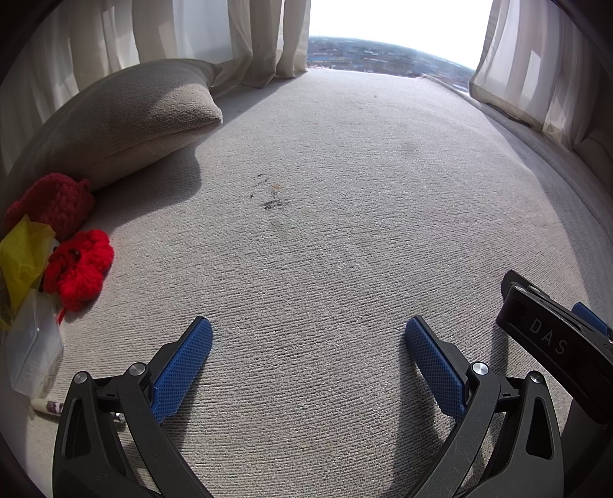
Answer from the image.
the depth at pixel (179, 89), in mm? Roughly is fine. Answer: 152 mm
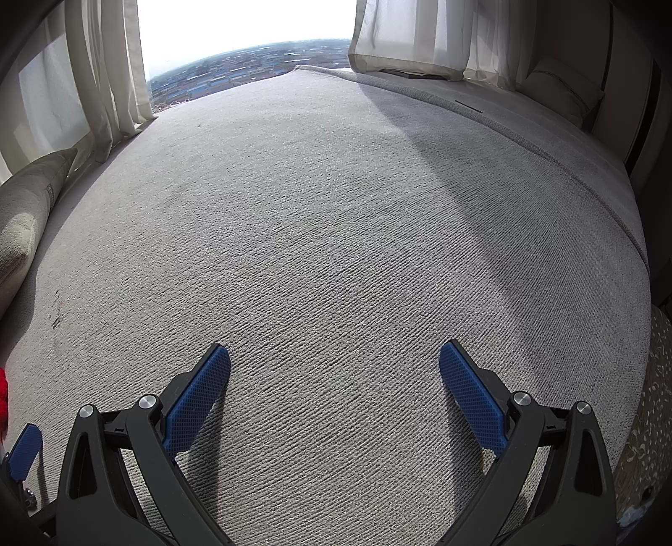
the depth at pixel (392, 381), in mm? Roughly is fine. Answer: 112 mm
